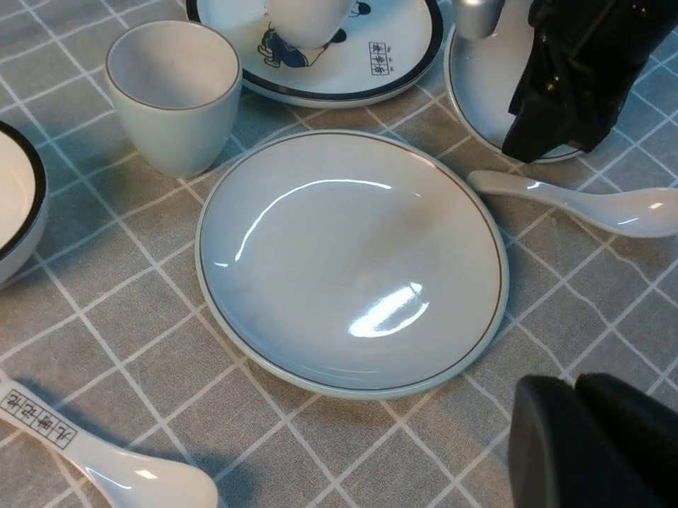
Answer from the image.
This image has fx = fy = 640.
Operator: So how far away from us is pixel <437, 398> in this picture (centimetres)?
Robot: 34.3 cm.
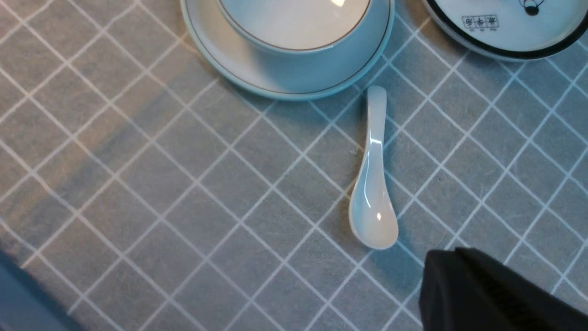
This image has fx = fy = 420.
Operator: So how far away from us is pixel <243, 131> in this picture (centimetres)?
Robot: 34.7 cm.
